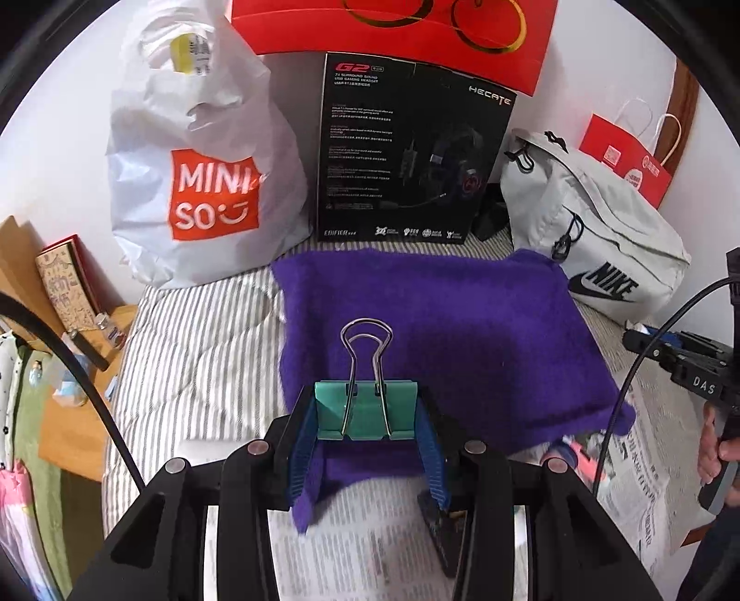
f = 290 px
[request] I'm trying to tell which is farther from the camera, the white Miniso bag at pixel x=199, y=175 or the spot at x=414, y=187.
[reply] The spot at x=414, y=187 is the more distant one.
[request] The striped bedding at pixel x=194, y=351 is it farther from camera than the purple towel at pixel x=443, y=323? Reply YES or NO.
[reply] NO
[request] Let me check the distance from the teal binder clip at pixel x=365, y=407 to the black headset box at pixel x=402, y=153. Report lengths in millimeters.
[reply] Just about 273 millimeters.
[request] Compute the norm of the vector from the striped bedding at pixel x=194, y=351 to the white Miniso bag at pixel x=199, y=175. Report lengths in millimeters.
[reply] 165 millimeters or so.
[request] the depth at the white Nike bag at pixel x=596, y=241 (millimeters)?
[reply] Somewhere near 274 millimeters.
